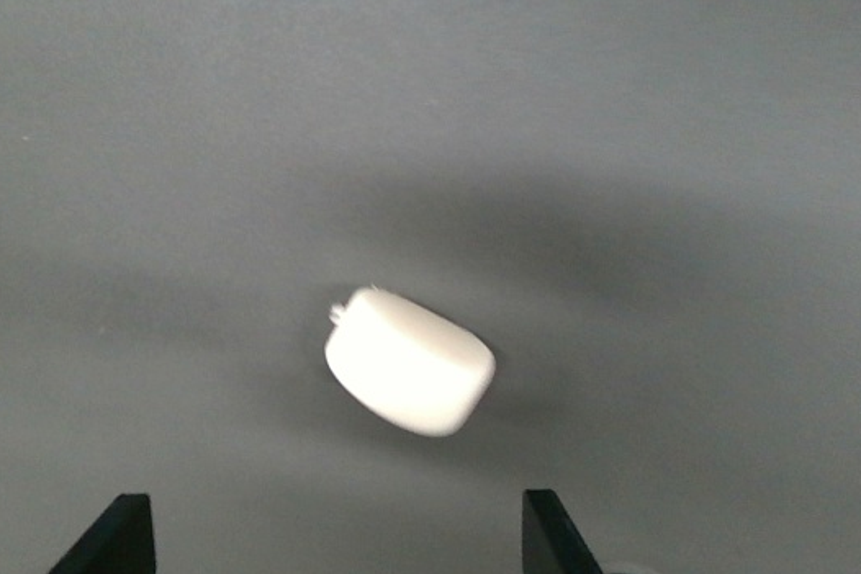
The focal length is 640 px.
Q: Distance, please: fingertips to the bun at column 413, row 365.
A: 9cm
